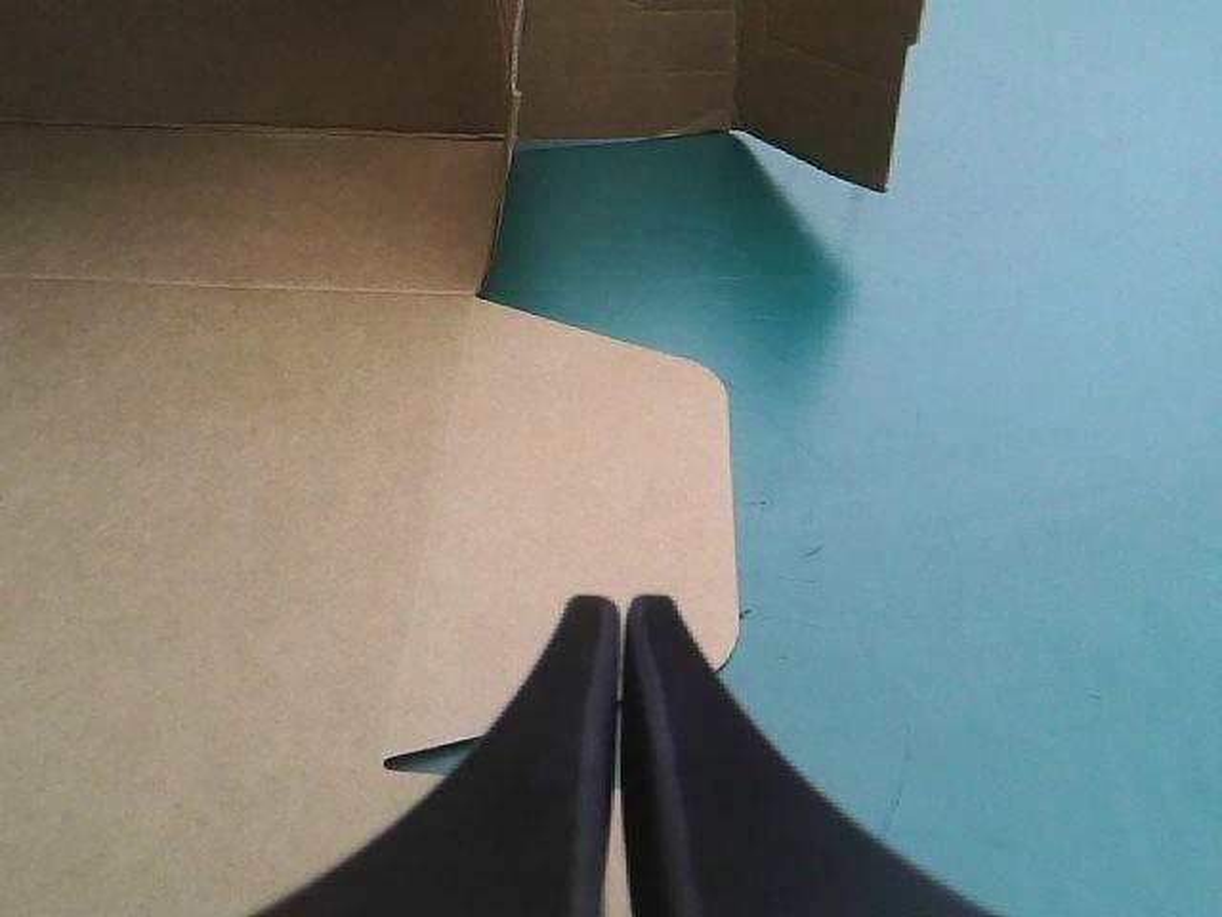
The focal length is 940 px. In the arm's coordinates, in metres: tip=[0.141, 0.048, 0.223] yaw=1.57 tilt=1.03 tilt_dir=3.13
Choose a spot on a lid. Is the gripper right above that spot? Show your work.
Lid: at (287, 478)
Spot straight below the gripper: (596, 905)
Gap right in the image ≈ -0.104 m
Gap up in the image ≈ 0.123 m
Image right, in the arm's axes = (cos(yaw), sin(yaw)) = (cos(1.57), sin(1.57)) = (0.001, 1.000)
Image up, in the arm's axes = (-sin(yaw), cos(yaw)) = (-1.000, 0.001)
Move = gap right · image right + gap up · image up = -0.104 · (0.001, 1.000) + 0.123 · (-1.000, 0.001) = (-0.123, -0.104) m
Goal = tip + move = (0.141, 0.048) + (-0.123, -0.104) = (0.018, -0.056) m
Distance to move = √((-0.123)² + (-0.104)²) = 0.161 m
Lined up (within 0.02 m)? 0.161 ≥ 0.02, so no
